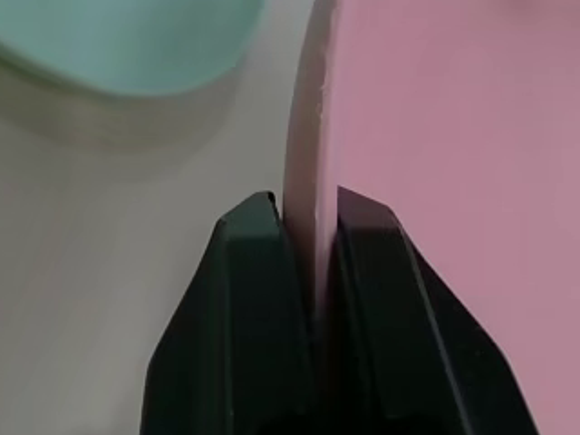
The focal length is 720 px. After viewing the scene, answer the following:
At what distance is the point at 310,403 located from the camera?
2.54 inches

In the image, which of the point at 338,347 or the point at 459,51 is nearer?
the point at 338,347

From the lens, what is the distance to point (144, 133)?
0.240 metres

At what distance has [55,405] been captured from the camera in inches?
7.75

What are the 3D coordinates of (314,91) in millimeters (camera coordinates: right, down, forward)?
(3, -15, 84)

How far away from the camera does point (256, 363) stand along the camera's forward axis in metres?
0.067

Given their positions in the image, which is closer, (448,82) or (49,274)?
(448,82)

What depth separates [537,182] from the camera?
0.152 meters

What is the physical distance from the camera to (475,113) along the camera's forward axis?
0.142 meters

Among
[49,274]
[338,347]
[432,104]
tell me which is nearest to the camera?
[338,347]

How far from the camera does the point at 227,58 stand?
10.19 inches

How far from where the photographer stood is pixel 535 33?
0.154m

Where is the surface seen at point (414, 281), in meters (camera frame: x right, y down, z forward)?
(0.012, 0.006, 0.075)

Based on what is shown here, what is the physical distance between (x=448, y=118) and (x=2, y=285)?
0.124 m

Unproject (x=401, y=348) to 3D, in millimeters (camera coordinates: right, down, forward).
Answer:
(10, 12, 69)

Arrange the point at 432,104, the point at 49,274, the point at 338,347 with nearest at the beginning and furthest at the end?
the point at 338,347
the point at 432,104
the point at 49,274

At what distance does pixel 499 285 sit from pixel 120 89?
138mm

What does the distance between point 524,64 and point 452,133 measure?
0.096 feet

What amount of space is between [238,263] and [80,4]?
0.176 meters

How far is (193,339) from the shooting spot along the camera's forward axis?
0.071 meters

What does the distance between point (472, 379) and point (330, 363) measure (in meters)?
0.015

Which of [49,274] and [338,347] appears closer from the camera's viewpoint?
[338,347]
